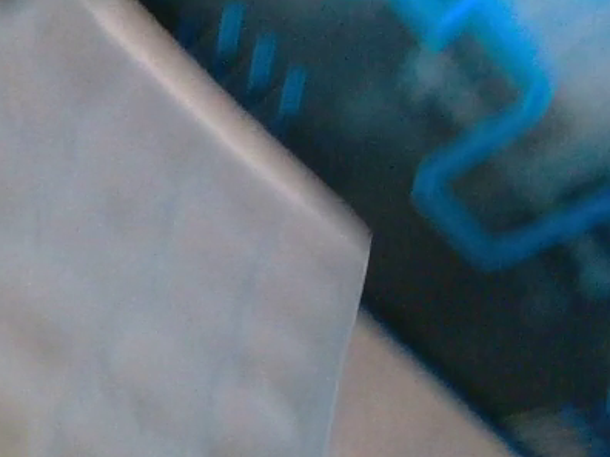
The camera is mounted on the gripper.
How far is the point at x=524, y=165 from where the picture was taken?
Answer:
53.1 cm
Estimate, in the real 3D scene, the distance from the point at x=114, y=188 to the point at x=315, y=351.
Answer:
18.6 cm
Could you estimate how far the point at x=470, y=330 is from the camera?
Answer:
67.0 cm
